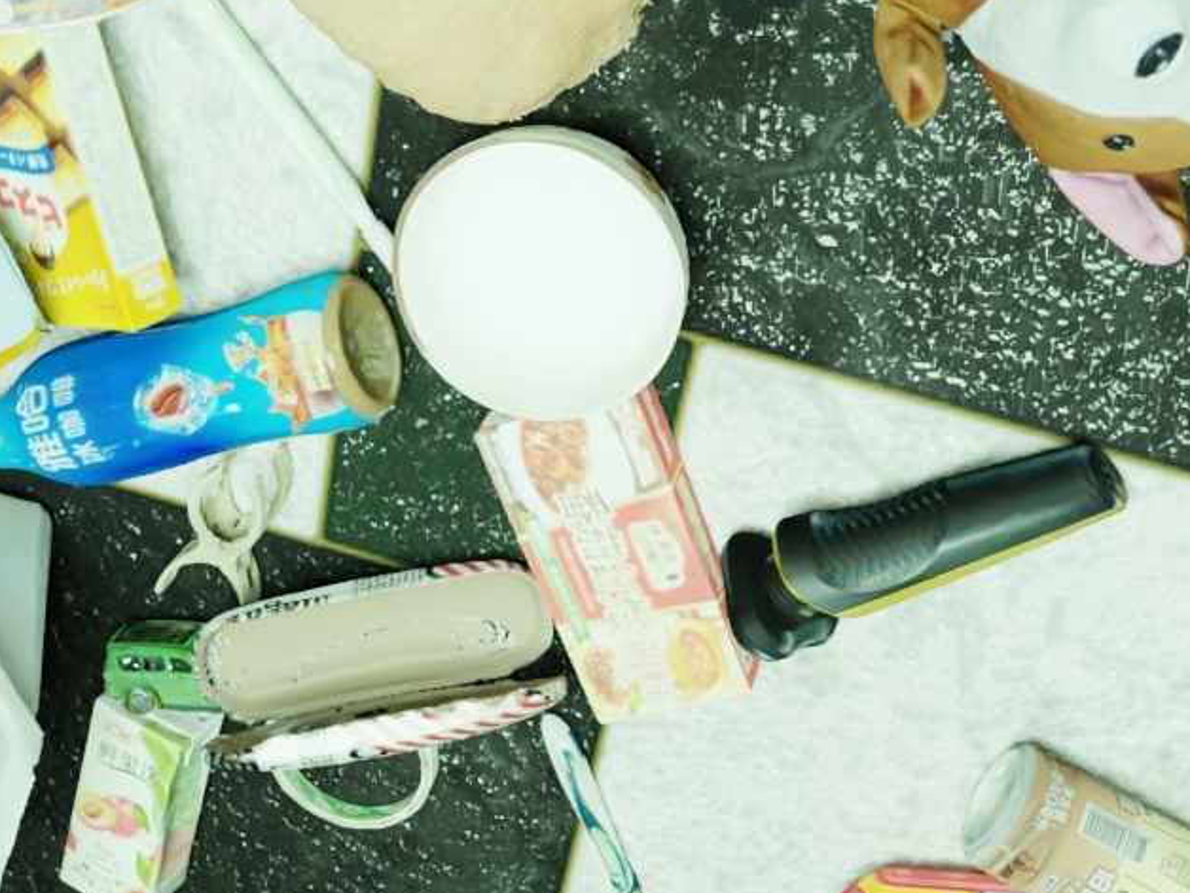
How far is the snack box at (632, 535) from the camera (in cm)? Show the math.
Edge pixels: (567, 419), (673, 709)
True span ≈ 13.4 cm
Span in pixels = √((673 − 567)² + (709 − 419)²) = 309 px
Focal length ≈ 1740 px
Depth = focal length × true span ÷ span in pixels = 1740 × 13.4 ÷ 309 = 75.5 cm
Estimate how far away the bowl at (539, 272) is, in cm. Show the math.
Edge pixels: (389, 272), (689, 272)
True span ≈ 11.6 cm
Span in pixels = 689 − 389 = 300 px
Depth = focal length × true span ÷ span in pixels = 1740 × 11.6 ÷ 300 = 67.3 cm
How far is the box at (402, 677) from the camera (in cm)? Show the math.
Edge pixels: (205, 694), (551, 618)
True span ≈ 15.8 cm
Span in pixels = √((551 − 205)² + (694 − 618)²) = 354 px
Depth = focal length × true span ÷ span in pixels = 1740 × 15.8 ÷ 354 = 77.7 cm
